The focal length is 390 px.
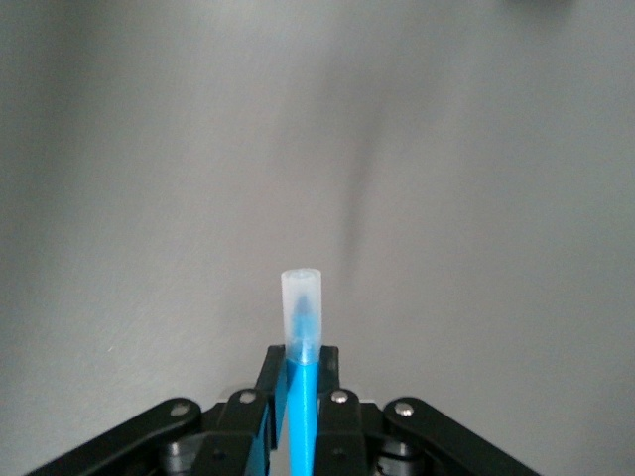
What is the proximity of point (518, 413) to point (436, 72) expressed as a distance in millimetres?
367

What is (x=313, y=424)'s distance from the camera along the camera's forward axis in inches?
6.17

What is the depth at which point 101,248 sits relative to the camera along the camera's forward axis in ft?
1.01

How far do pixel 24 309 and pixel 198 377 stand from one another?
0.484ft

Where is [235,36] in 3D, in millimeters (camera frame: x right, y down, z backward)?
(-69, -165, -310)

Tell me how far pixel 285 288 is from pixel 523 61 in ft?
1.16

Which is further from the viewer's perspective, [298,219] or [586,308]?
[586,308]

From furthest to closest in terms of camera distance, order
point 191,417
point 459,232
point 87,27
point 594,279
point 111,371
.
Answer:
1. point 594,279
2. point 459,232
3. point 111,371
4. point 87,27
5. point 191,417

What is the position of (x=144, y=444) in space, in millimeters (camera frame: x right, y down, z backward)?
(-46, 53, -98)

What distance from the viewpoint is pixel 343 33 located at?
1.075 feet

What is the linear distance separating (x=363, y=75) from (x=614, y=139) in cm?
28.2

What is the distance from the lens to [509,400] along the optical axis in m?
0.41

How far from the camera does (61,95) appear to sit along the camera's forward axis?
289mm

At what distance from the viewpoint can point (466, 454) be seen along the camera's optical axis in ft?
0.30

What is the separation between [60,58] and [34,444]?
30.9cm

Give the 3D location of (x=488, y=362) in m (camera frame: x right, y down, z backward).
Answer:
(0.177, 0.129, -0.400)

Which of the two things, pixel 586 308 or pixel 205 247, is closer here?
pixel 205 247

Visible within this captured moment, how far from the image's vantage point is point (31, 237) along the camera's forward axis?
29.6 centimetres

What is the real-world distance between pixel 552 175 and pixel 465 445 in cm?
37.5

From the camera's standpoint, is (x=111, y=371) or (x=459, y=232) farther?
(x=459, y=232)

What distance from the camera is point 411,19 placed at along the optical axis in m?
0.34

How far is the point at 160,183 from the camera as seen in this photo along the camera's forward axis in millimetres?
311

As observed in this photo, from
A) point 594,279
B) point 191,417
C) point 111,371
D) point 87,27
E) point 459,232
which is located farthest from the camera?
point 594,279
